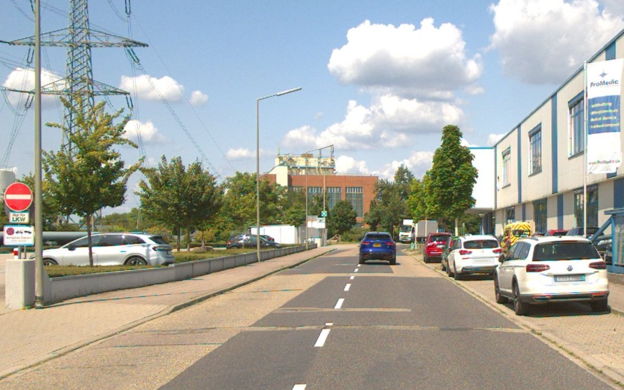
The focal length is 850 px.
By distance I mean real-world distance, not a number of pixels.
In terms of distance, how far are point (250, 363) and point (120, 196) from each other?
17162 mm

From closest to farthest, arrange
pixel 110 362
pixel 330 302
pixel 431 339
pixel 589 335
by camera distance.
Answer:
pixel 110 362, pixel 431 339, pixel 589 335, pixel 330 302

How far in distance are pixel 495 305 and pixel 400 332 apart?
6583mm

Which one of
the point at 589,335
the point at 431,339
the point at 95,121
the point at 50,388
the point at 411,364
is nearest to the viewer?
the point at 50,388

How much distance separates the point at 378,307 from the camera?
17514mm

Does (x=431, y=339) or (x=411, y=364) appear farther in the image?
(x=431, y=339)

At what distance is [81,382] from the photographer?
30.4 ft

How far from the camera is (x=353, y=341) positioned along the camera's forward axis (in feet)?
39.6

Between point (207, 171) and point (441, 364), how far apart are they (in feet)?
99.9

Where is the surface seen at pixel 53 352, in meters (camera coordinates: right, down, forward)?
(-3.51, 2.06, 11.99)

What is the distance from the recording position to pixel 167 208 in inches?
1521

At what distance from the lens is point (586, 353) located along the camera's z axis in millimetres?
11066

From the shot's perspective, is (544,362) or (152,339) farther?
(152,339)

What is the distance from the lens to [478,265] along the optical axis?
93.7 feet

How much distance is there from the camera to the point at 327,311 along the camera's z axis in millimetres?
16649

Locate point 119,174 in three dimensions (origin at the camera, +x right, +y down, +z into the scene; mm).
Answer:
(-5782, -570, 26525)

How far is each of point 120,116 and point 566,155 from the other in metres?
33.8

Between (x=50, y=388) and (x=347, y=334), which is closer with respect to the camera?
(x=50, y=388)

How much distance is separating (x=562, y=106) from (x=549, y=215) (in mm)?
9410

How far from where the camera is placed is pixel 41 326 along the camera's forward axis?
15.1 meters

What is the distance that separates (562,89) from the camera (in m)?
54.3

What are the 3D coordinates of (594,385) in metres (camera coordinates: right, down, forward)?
(2.92, 1.88, 8.54)

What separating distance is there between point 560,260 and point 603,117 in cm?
1490
